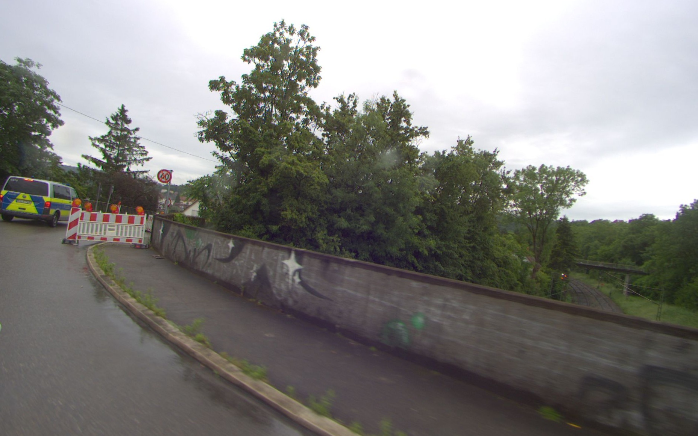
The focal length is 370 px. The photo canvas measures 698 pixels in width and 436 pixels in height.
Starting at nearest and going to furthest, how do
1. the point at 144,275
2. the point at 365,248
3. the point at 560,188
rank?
the point at 144,275 < the point at 365,248 < the point at 560,188

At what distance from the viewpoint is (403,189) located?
841 inches

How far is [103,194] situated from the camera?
39.9 metres

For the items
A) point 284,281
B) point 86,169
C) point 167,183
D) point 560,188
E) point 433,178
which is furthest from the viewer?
point 560,188

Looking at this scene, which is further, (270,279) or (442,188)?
(442,188)

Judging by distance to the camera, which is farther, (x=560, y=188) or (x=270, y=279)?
(x=560, y=188)

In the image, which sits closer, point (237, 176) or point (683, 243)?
point (237, 176)

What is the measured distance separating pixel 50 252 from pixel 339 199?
1281cm

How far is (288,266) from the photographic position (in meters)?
5.95

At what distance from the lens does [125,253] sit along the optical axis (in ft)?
36.1

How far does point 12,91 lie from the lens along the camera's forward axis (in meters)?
25.2

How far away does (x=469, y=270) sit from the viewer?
32.4 m

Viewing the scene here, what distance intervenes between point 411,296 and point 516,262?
150 feet

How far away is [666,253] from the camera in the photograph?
2646 inches

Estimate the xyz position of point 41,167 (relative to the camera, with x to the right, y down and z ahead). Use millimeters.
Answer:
(-25353, -3967, 30793)

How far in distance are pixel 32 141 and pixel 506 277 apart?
4481 cm

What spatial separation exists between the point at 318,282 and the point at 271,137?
50.4 ft

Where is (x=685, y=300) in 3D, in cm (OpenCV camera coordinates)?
(5869, 1389, 6430)

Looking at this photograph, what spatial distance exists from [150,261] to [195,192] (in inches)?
426

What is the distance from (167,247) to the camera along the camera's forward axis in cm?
1037

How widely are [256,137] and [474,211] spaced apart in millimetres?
22448

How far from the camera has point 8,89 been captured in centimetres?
2502

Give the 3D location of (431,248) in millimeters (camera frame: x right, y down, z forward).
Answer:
(5737, 2058, 25579)
